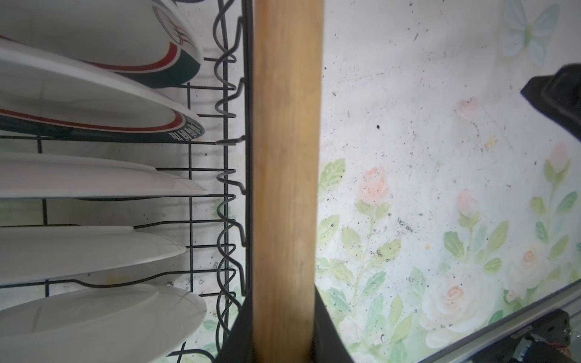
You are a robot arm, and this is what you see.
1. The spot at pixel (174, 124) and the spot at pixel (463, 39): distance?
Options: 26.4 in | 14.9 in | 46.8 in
14.9 in
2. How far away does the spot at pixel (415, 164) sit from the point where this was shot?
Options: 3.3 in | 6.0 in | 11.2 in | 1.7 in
11.2 in
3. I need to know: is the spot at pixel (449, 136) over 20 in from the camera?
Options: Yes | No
No
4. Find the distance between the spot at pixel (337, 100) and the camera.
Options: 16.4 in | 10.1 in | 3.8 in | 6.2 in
10.1 in
